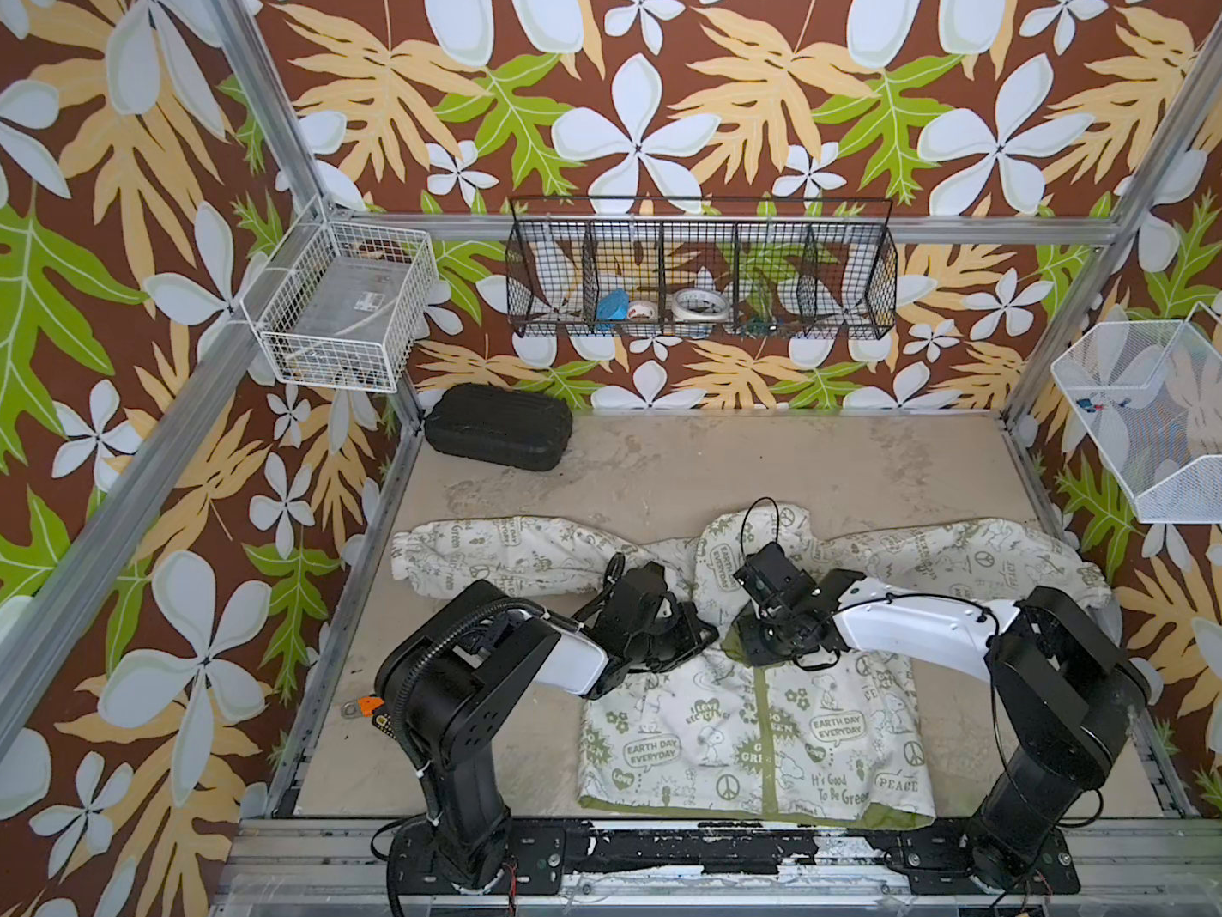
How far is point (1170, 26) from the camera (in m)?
0.770
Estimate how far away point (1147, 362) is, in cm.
90.7
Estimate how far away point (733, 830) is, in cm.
78.5
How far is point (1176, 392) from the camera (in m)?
0.859
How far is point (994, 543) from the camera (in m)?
1.044
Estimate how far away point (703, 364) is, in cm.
118.8
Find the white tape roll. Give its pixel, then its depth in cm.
(687, 304), 100.1 cm
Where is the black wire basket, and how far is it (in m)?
(827, 268), 0.994 m
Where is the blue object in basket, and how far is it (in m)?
(613, 306), 0.947 m
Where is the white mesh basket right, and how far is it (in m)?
(1194, 428), 0.828 m
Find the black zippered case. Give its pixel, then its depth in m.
(516, 428), 1.140 m
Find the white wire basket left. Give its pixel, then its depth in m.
(346, 304), 0.880 m
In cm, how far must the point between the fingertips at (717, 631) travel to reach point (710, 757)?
17.7
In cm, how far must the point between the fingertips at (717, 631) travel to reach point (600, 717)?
20.7
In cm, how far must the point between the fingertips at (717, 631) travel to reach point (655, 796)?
23.9
